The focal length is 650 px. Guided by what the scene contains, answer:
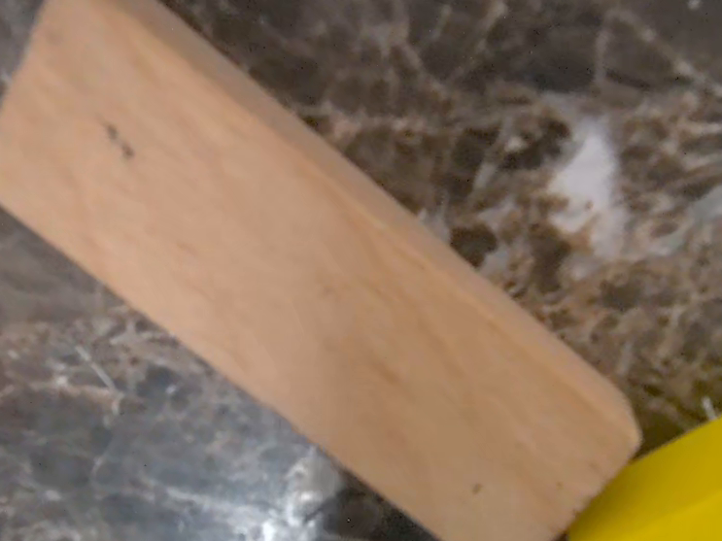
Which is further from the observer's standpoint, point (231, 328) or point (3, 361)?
point (3, 361)

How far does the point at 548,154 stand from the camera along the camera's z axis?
78 mm

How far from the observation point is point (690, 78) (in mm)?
73

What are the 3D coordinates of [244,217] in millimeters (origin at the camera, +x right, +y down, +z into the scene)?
(-12, -5, 72)

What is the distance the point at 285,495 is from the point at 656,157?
0.217ft

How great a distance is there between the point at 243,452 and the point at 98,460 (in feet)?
0.074

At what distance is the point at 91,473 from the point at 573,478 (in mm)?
71

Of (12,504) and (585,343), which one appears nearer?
(585,343)

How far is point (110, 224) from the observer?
0.248 ft

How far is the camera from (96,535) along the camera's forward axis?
103 mm

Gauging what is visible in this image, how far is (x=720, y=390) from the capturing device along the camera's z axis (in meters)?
0.078

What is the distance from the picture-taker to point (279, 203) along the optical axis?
0.071 metres

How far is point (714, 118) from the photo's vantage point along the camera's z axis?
0.073 m

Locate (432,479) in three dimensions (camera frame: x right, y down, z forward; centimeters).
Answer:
(0.9, 2.3, 7.4)

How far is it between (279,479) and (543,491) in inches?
1.59

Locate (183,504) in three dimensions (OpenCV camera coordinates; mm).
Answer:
(-26, 33, 99)

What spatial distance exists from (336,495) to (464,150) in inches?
1.92

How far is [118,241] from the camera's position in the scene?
0.076 m

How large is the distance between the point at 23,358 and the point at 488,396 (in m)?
0.068

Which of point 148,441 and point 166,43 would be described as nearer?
point 166,43

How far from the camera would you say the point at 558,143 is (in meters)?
0.078
